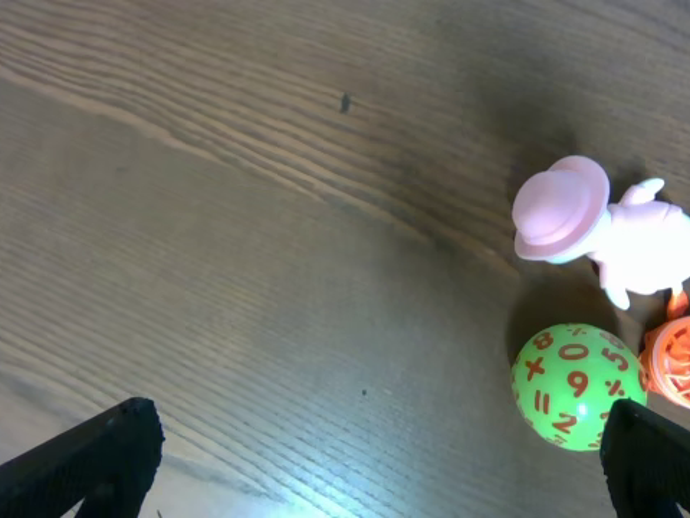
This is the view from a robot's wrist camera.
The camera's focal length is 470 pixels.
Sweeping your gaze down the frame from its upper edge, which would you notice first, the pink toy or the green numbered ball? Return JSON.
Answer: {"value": "the pink toy"}
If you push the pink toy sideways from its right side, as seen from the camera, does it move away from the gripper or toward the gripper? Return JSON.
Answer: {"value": "toward the gripper"}
